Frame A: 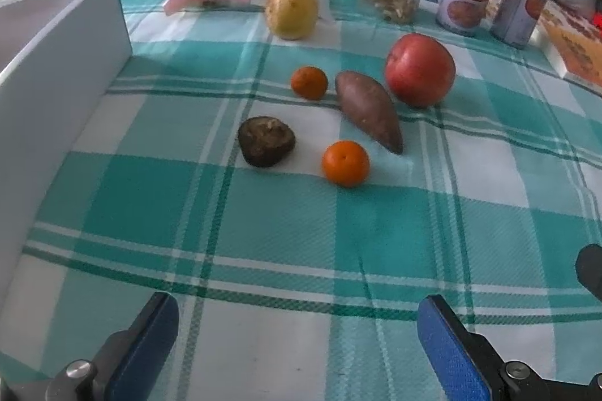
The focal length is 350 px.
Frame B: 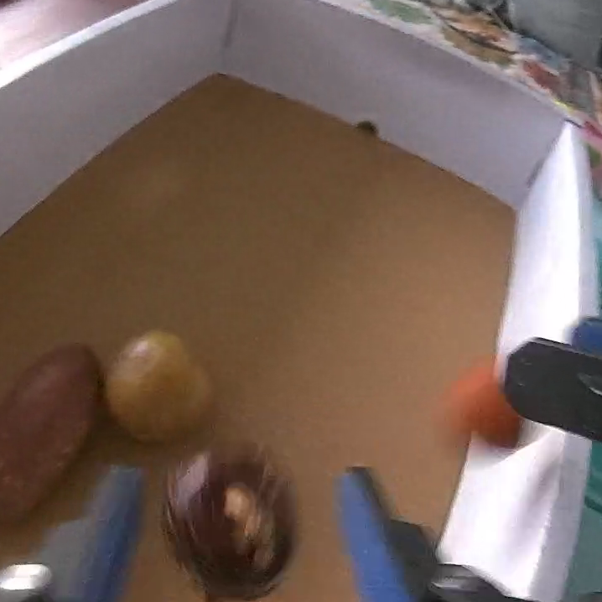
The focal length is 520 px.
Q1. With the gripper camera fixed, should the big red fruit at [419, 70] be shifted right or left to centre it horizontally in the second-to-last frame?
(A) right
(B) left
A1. B

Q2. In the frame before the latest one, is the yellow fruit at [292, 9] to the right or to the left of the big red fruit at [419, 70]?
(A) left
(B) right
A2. A

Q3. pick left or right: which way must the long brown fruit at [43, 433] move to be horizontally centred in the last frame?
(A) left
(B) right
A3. B

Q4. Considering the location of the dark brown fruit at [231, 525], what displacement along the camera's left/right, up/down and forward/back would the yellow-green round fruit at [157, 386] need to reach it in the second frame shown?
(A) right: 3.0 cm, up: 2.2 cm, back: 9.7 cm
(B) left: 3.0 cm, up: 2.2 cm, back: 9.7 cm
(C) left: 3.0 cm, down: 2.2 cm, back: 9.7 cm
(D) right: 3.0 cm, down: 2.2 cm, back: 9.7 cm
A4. D

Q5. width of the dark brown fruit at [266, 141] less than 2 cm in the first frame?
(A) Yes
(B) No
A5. B

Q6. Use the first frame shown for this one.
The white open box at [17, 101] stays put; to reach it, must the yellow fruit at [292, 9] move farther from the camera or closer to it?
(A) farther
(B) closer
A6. B

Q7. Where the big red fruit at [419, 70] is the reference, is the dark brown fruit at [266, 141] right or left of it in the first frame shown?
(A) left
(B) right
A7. A

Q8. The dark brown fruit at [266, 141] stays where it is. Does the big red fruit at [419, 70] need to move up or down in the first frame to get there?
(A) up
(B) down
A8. B

